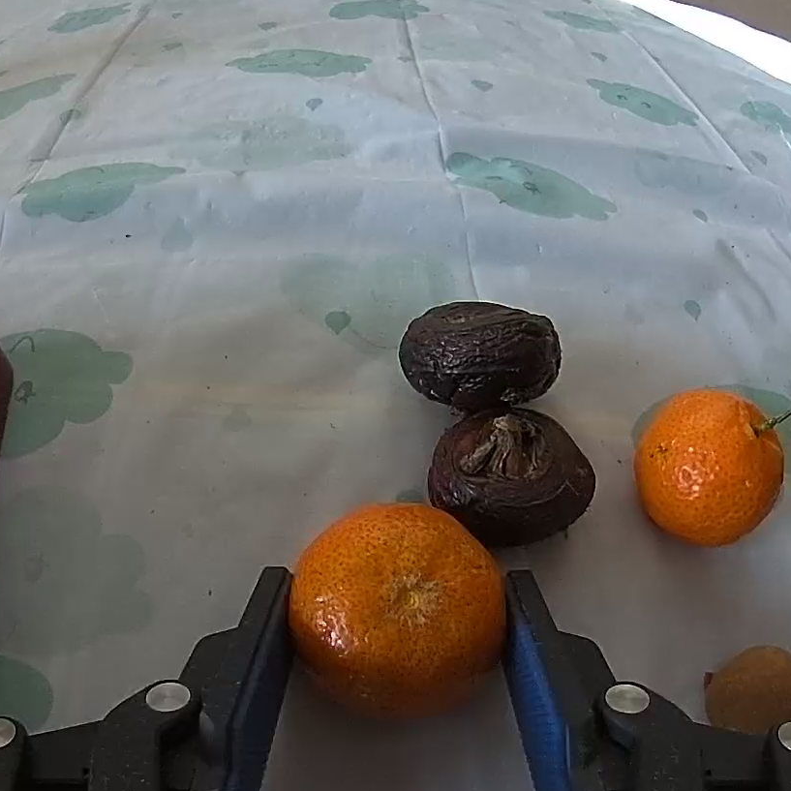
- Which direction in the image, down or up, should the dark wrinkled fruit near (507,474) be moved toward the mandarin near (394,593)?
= down
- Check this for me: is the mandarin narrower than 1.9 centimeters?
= no
